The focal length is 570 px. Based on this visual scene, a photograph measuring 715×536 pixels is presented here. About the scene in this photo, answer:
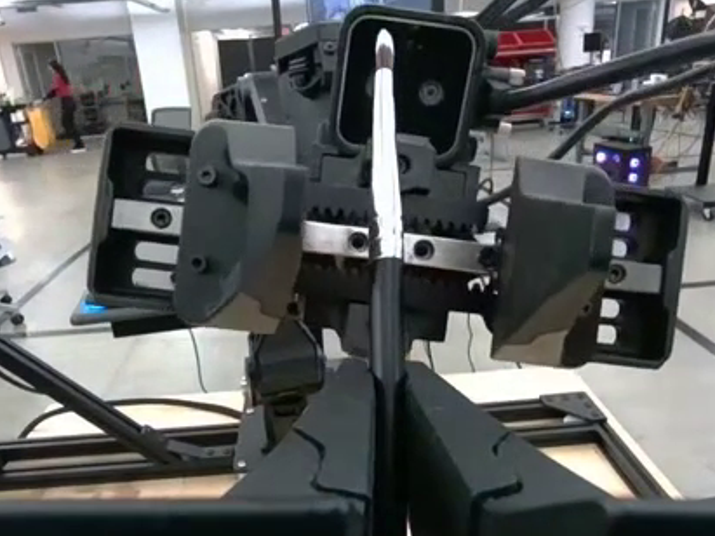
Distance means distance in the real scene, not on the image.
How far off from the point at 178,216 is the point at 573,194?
0.12 meters

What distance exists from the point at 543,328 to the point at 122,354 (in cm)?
280.9

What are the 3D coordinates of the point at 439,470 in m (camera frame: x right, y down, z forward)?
(0.010, 0.025, 0.070)

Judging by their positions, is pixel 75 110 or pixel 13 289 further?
pixel 75 110

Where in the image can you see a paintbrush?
(383,201)

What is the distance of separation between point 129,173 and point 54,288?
3.79 meters

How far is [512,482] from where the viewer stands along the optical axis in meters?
0.06

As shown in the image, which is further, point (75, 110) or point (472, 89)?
point (75, 110)

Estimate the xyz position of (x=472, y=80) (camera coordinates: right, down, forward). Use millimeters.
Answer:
(40, -65, 201)

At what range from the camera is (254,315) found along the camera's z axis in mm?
148

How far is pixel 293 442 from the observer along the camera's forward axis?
0.07 metres

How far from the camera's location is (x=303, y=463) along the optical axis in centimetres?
6.5

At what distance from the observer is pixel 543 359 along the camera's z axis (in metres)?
0.17

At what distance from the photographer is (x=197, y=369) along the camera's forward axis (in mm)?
2507

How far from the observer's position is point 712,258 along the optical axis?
139.79 inches

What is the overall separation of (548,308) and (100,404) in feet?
1.98

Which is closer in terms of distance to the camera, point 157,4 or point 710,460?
point 710,460

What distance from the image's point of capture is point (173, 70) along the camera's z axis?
539.5 centimetres
